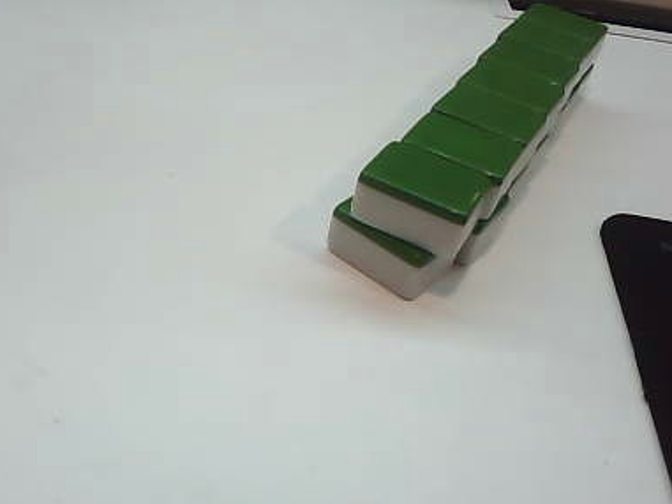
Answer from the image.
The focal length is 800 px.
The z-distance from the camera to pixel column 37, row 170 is 13 inches.
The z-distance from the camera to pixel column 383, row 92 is 18 inches.
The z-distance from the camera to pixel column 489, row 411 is 11 inches.
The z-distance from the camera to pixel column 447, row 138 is 13 inches.
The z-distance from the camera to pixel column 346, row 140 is 16 inches.
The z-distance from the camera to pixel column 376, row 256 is 12 inches.
